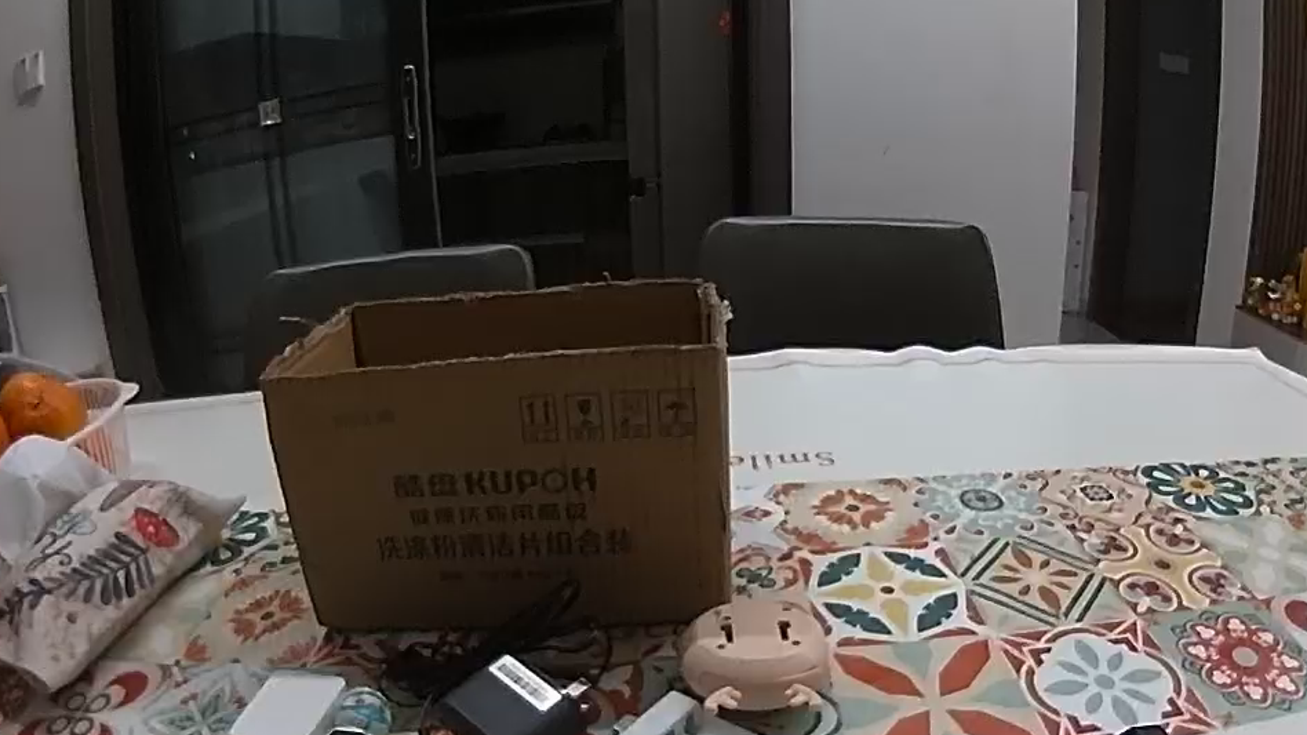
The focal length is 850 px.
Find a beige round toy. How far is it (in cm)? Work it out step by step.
Location: (754, 652)
Endpoints: (681, 653), (832, 653)
Size in pixels = 832 − 681 = 151 px
True size ≈ 6.6 cm
Depth = focal length × true size ÷ size in pixels = 850 × 6.6 ÷ 151 = 37.2 cm
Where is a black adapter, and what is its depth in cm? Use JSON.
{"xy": [516, 709], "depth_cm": 34.1}
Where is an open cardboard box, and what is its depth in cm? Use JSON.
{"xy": [509, 473], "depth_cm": 38.8}
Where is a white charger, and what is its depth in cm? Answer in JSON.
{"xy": [284, 716], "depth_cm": 33.7}
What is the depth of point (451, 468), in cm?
38.5
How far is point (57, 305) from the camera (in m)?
1.469
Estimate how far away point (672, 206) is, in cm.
178.9
